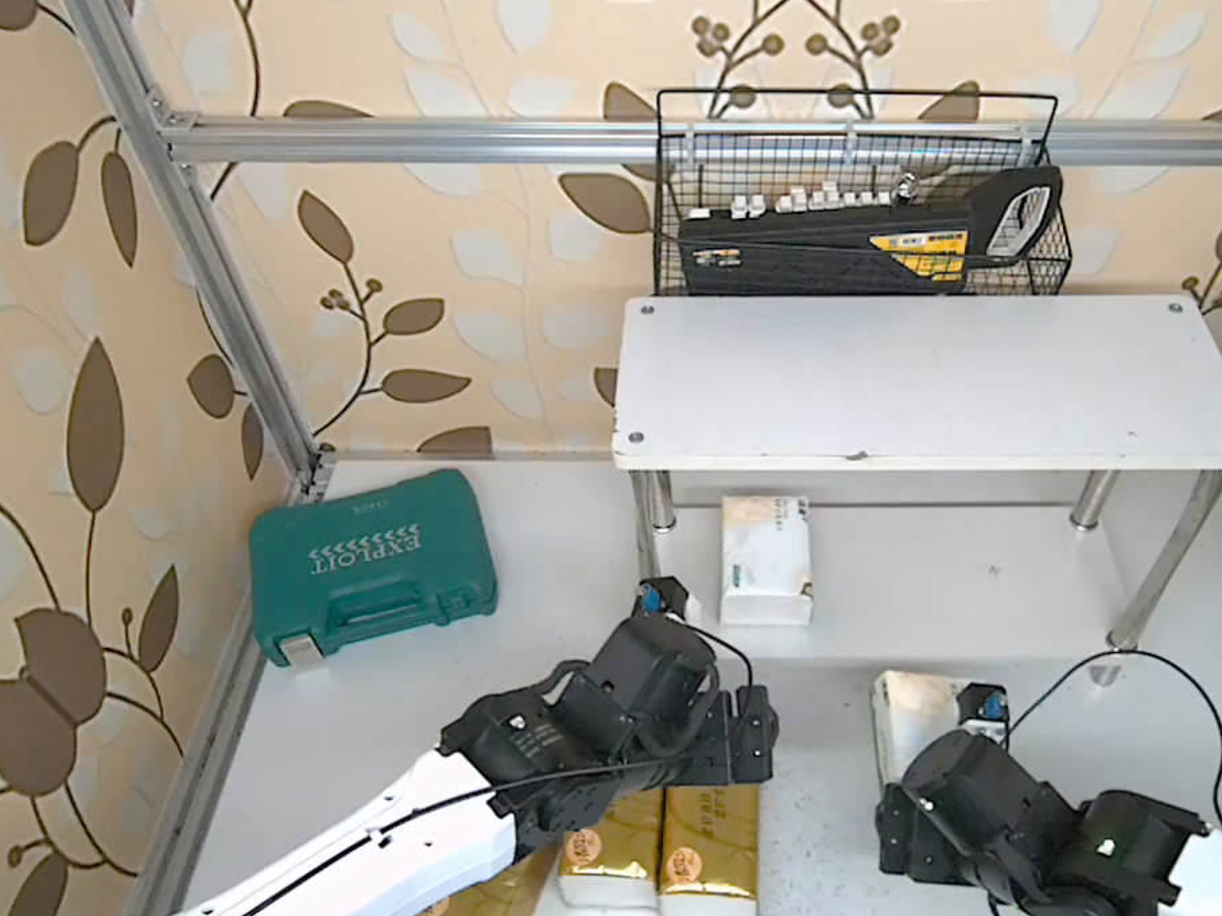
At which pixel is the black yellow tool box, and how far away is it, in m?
(911, 236), 0.824 m
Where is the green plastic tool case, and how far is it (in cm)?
(407, 555), 106.9 cm
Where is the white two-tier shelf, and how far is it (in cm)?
(941, 379), 80.5 cm
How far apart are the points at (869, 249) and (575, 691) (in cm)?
46.9
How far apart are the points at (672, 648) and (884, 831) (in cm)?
27.5
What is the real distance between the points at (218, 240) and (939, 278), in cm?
73.7
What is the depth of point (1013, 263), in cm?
94.4
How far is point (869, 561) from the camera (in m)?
1.048
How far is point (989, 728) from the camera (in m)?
0.730
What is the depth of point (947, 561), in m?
1.050
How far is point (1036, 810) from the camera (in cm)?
61.3
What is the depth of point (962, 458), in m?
0.756
